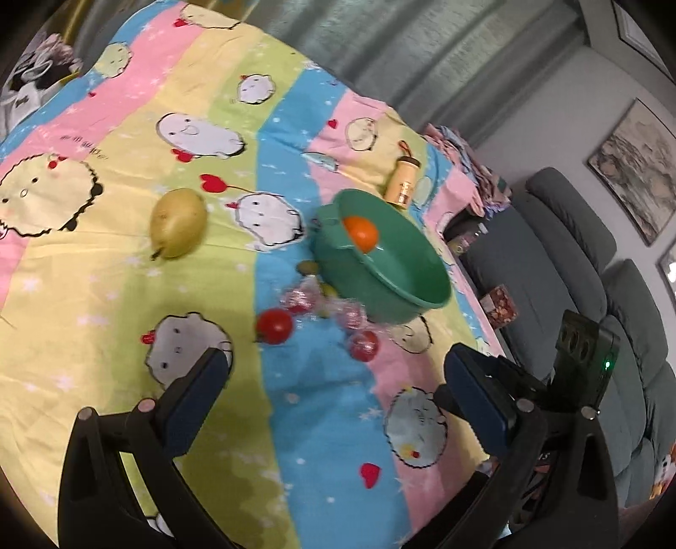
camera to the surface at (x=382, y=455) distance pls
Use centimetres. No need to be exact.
The camera is 20 centimetres from the surface at (x=382, y=455).
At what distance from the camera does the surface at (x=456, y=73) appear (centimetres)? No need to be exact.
Roughly 87 centimetres.
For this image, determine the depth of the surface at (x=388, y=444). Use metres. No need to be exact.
The camera is 0.21 metres from the surface at (x=388, y=444).
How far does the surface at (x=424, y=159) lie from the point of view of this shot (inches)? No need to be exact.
Roughly 28 inches.
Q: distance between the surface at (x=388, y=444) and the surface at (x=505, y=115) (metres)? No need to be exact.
Around 1.78 metres, point to point.
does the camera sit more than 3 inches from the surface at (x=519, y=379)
yes
